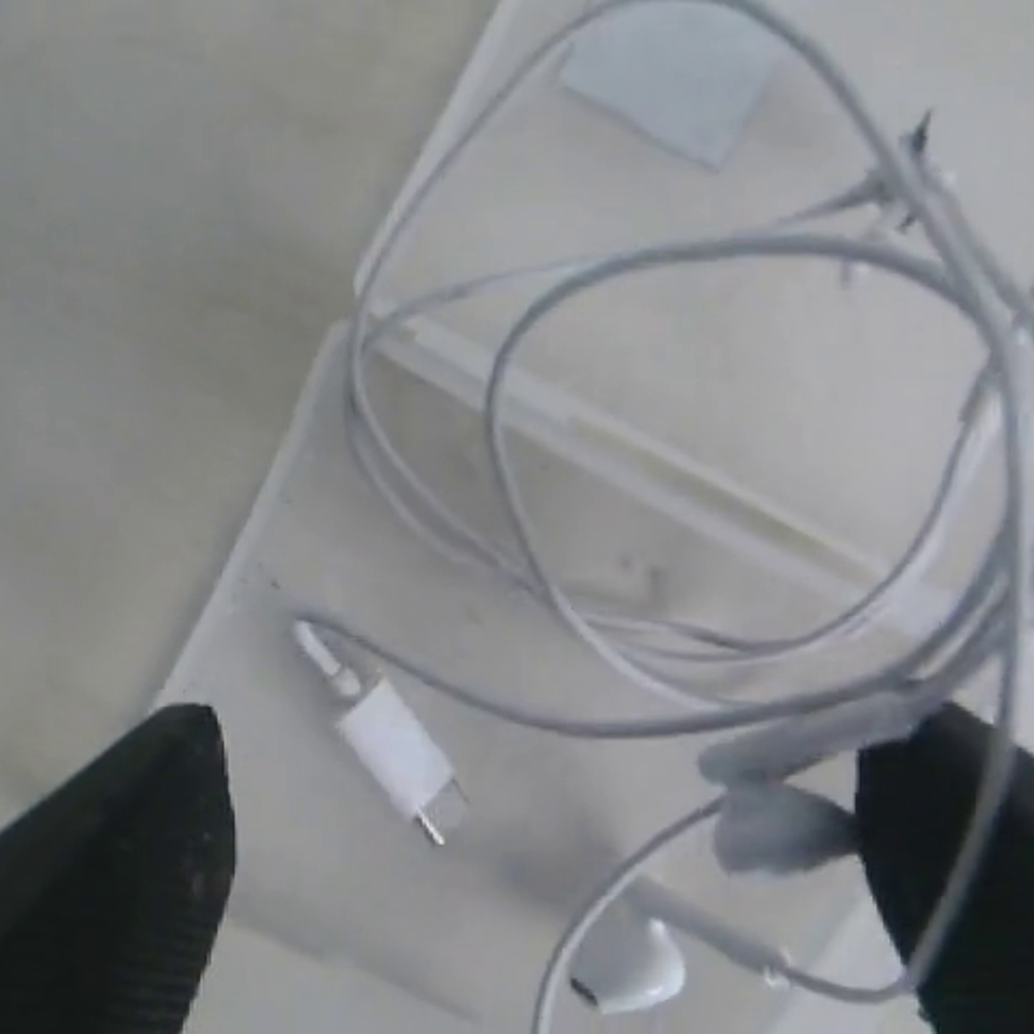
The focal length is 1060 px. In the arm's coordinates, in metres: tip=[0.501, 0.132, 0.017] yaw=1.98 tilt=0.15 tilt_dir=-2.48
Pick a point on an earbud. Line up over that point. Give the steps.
Earbud: pixel (627, 970)
Going straight down, the gripper lands at: (540, 656)
Offset right in the image: about 0.015 m
Offset up in the image: about -0.049 m
Image right, in the arm's axes = (cos(yaw), sin(yaw)) = (cos(1.98), sin(1.98)) = (-0.398, 0.917)
Image up, in the arm's axes = (-sin(yaw), cos(yaw)) = (-0.917, -0.398)
Move = offset right * image right + offset up * image up = 0.015 * (-0.398, 0.917) + (-0.049) * (-0.917, -0.398) = (0.039, 0.033) m
Target = tip + move = (0.501, 0.132) + (0.039, 0.033) = (0.540, 0.165) m
Distance to move = sqrt(0.039^2 + 0.033^2) = 0.051 m
Lined up before moving (within 0.02 m)? 0.051 >= 0.02, so no
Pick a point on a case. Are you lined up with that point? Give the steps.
Case: pixel (270, 860)
Going straight down, the gripper lands at: (540, 656)
Offset right in the image: about -0.041 m
Offset up in the image: about -0.034 m
Image right, in the arm's axes = (cos(yaw), sin(yaw)) = (cos(1.98), sin(1.98)) = (-0.398, 0.917)
Image up, in the arm's axes = (-sin(yaw), cos(yaw)) = (-0.917, -0.398)
Move = offset right * image right + offset up * image up = -0.041 * (-0.398, 0.917) + (-0.034) * (-0.917, -0.398) = (0.047, -0.024) m
Target = tip + move = (0.501, 0.132) + (0.047, -0.024) = (0.548, 0.108) m
Distance to move = sqrt(0.047^2 + (-0.024)^2) = 0.053 m
Lined up (within 0.02 m)? 0.053 >= 0.02, so no
